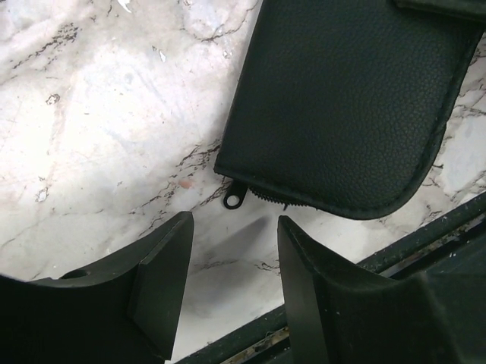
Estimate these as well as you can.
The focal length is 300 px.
Question: Quick check: fingertips to the black pouch at (350, 83), along the approach axis, how far, in millimetres?
Answer: Roughly 31 mm.

Question: Would the gripper have to move left or right to meet the black pouch at (350, 83)?
Answer: Right.

